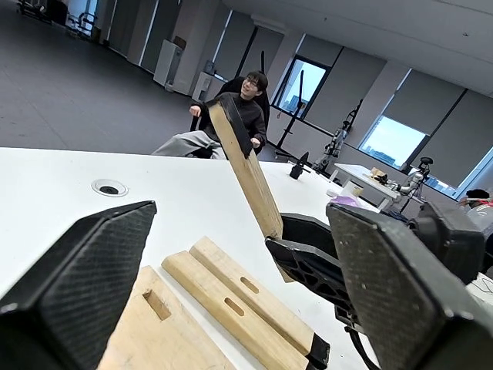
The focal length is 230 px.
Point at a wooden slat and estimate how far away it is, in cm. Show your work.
Location: (252, 331)
Opposite edges: (225, 327), (245, 304)
Size in pixels = sqrt((245 - 225)^2 + (327 - 304)^2) = 30 px
Real size ≈ 3.7 cm
Distance = focal length * real size / size in pixels = 230 * 3.7 / 30 = 28.4 cm
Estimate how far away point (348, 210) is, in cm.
8.1
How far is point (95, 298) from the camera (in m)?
0.064
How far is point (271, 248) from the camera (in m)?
0.182
